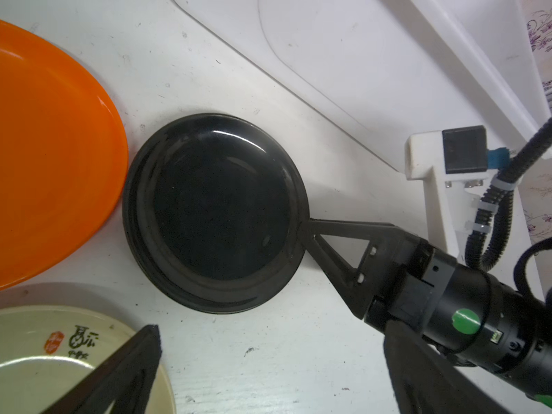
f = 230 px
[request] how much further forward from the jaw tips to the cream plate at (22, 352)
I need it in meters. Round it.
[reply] around 0.01m
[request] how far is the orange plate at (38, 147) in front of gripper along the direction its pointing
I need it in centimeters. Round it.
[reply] around 8cm
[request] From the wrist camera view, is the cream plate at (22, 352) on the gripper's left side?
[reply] yes
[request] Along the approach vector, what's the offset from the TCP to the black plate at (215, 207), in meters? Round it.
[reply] around 0.11m
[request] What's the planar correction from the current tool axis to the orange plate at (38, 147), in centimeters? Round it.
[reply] left by 14cm, up by 5cm
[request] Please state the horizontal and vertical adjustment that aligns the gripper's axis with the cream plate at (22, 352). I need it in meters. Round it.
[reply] left by 0.13m, down by 0.03m
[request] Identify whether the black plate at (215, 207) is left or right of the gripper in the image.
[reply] left
